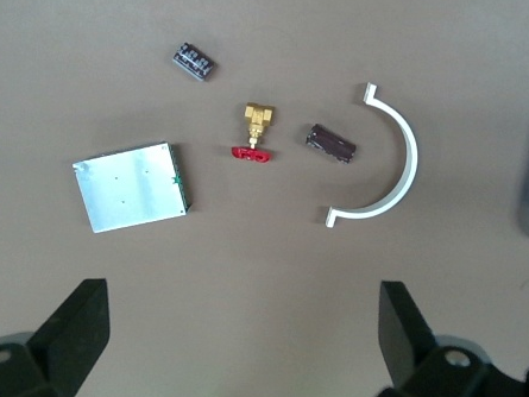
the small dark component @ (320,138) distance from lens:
0.601 meters
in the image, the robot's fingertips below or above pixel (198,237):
below
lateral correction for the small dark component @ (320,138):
right
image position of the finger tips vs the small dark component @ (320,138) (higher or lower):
lower
